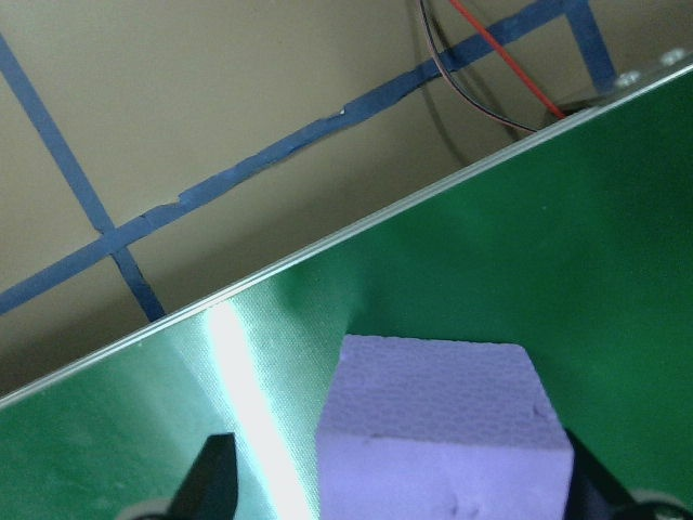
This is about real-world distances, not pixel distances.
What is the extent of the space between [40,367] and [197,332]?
0.475 ft

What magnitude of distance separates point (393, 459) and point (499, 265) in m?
0.074

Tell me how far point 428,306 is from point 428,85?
0.106 metres

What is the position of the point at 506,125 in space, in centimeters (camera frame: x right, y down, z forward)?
(6.9, -6.0, 22.3)

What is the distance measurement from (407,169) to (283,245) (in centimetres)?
6.9

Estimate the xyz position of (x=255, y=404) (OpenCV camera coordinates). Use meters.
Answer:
(-0.036, 0.054, 0.186)

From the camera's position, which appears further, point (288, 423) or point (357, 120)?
point (357, 120)

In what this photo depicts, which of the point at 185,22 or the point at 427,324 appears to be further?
the point at 185,22

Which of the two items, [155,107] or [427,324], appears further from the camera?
[155,107]

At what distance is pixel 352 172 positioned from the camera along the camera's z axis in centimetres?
23.2

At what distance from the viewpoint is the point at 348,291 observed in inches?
6.80

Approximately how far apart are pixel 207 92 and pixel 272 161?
43 millimetres

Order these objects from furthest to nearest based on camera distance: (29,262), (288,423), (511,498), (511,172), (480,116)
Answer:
(29,262), (480,116), (288,423), (511,172), (511,498)

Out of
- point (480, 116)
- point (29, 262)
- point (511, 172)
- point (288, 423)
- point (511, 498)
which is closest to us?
point (511, 498)

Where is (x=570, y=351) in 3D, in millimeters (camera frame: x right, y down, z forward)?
(75, 31, 171)

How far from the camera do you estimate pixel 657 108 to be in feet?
0.495

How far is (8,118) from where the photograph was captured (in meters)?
0.240

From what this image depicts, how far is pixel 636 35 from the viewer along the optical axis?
8.29 inches

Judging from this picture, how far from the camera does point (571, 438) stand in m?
0.139

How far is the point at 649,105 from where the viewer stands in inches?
5.94

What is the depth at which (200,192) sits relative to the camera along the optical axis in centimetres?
24.0

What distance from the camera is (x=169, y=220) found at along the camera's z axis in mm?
244
